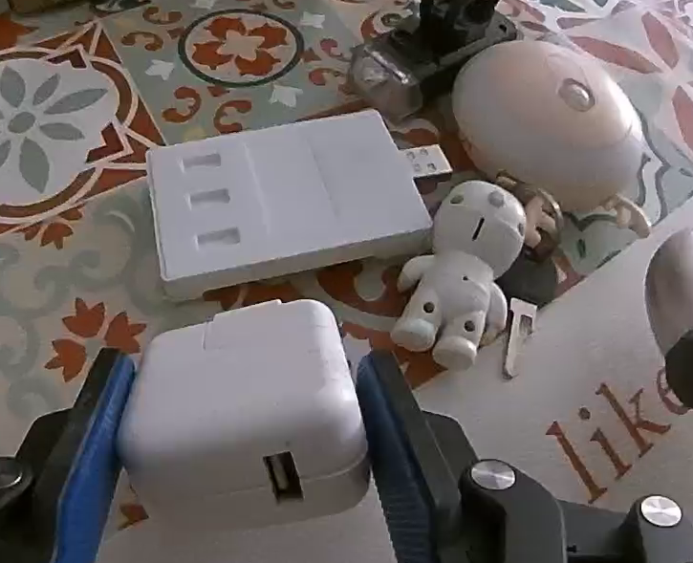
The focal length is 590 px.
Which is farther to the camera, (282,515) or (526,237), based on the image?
(526,237)

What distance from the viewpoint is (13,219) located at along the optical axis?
167mm

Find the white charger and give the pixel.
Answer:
(243, 409)

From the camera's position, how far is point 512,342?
0.164 m

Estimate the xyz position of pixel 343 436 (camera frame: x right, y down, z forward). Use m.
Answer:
(0.000, 0.026, 0.099)

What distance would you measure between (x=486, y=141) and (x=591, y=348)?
71 millimetres

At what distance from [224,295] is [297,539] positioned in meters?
0.070

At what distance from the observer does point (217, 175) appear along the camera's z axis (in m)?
0.163

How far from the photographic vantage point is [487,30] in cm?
20.6

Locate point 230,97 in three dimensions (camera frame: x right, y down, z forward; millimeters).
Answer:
(-41, -67, 204)

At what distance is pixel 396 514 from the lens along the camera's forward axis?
91 mm

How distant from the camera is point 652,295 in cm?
14.0

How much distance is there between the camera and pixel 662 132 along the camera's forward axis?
22.3 centimetres

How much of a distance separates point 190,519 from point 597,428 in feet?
0.372

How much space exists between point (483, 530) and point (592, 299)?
119mm

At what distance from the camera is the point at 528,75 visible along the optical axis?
0.588 ft

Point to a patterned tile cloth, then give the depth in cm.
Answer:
(22, 142), 18.4 cm

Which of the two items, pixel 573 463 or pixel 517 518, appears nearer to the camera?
pixel 517 518
